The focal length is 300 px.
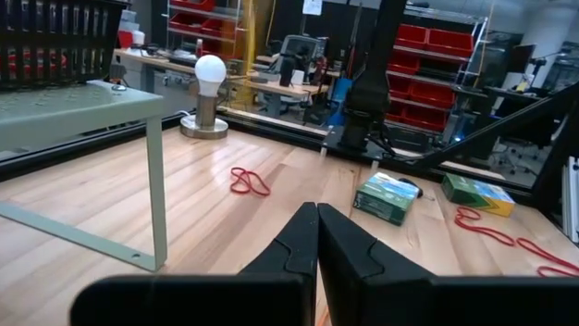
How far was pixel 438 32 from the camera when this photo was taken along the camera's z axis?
11.627 ft

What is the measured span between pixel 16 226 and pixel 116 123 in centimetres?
20.8

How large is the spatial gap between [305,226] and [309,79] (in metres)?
2.224

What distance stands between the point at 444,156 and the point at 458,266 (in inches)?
11.48

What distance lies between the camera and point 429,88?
3580 mm

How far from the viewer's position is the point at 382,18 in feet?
1.692

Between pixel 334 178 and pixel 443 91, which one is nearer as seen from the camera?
pixel 334 178

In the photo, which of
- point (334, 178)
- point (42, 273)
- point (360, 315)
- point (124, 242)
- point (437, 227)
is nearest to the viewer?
point (360, 315)

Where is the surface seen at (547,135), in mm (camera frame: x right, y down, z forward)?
(2893, -306, 3330)

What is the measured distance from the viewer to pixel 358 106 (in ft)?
1.898

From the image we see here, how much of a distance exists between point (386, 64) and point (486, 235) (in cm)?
32.7

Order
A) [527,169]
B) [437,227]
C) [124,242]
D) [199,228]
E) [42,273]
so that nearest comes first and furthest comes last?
[42,273]
[124,242]
[199,228]
[437,227]
[527,169]

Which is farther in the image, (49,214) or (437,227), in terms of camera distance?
(437,227)

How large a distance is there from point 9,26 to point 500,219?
0.608 m

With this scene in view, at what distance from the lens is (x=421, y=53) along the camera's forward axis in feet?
11.791

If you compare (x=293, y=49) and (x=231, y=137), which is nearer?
(x=231, y=137)

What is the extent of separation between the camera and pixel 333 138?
2.179ft

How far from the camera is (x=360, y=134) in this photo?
61.5 cm

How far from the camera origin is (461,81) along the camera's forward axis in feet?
11.774

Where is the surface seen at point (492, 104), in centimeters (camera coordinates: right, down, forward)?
(212.5, -61.5, 311.5)

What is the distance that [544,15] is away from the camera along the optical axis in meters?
3.260

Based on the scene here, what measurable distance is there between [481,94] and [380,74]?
3.291 m

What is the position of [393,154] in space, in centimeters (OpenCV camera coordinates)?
(21.8, -1.8, 62.8)
